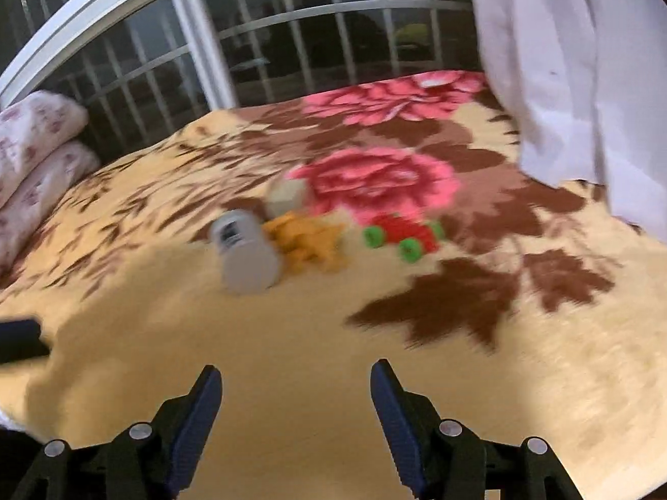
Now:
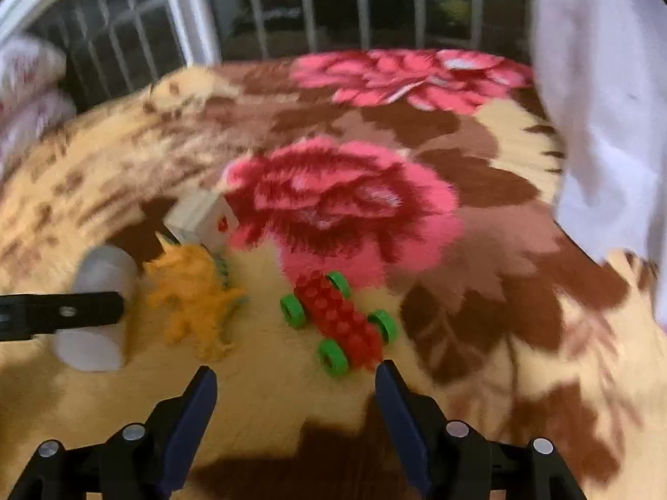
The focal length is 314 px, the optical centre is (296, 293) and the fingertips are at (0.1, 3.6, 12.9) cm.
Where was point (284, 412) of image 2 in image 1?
[395, 276]
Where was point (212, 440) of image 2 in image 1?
[357, 299]
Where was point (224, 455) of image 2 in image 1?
[369, 302]
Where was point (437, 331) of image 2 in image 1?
[464, 234]
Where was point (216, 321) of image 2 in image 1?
[332, 246]
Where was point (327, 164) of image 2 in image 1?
[361, 162]
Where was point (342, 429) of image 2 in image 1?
[434, 275]
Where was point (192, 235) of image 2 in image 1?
[292, 204]
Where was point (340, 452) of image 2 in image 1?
[438, 282]
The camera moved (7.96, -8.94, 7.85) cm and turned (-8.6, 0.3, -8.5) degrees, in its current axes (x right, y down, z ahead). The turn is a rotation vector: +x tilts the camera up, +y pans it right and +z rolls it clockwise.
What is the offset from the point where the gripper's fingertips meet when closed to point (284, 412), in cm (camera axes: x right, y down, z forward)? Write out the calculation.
Same point in image 1: (395, 276)
Lens distortion: small
Corrected for the turn = (395, 276) rotated by (8.6, -0.3, 8.5) degrees = (400, 243)
Shift in y = 243 - 412 = -169 px
Pixels from centre = 243 - 293 = -50 px
Depth = (focal length · move down - pixels from centre · move ahead) / shift = (314 · (-8.94) - (-50) · 7.85) / (-169) = (-2807.16 - (-392.5)) / (-169) = -2414.66 / (-169) = 14.3 cm
Right of the camera ≈ -0.6 cm
Down from the camera ≈ 5.7 cm
Offset = (right, down, depth) - fingertips = (-0.6, 5.7, 14.3) - (0.1, 3.6, 12.9) = (-0.7, 2.1, 1.4) cm
Between the fingers? no
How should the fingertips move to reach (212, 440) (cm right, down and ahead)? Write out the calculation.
Same point in image 1: (357, 299)
Lens distortion: too large to triangulate
Depth by eye ≈ 13.0 cm
Right of the camera ≈ -3.9 cm
Down from the camera ≈ 6.8 cm
Offset = (right, down, depth) - fingertips = (-3.9, 6.8, 13.0) - (0.1, 3.6, 12.9) = (-4.0, 3.2, 0.1) cm
Between the fingers? no
